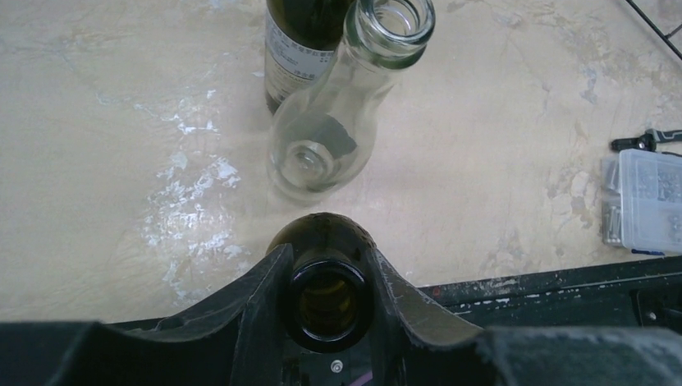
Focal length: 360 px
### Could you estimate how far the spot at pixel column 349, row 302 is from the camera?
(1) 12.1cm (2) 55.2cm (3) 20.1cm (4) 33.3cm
1

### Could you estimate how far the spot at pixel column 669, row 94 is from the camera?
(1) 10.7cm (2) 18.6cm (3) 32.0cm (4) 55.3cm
4

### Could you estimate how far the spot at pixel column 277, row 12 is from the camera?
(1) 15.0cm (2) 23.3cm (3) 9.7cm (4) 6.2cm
2

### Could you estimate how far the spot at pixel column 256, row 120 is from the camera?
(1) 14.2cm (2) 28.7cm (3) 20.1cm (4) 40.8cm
4

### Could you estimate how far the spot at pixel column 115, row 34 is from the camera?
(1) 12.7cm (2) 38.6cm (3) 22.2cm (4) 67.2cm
2

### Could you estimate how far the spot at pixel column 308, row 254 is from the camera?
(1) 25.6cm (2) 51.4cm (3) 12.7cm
3

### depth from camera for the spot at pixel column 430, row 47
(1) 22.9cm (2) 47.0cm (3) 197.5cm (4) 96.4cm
2

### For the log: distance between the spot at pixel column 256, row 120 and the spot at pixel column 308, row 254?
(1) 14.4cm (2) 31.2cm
2

